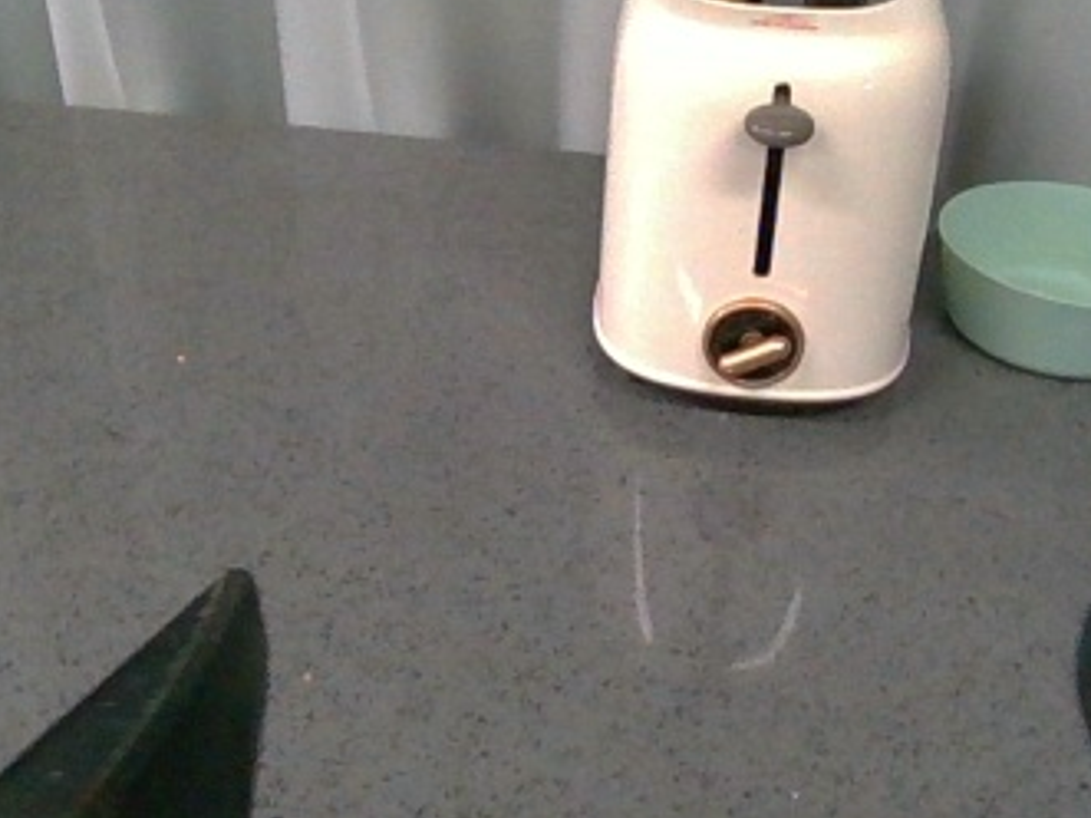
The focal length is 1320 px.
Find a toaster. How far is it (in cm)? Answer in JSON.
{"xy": [779, 117], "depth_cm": 45.1}
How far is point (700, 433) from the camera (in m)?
0.540
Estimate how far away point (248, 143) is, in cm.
79.2
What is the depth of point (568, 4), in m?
0.725
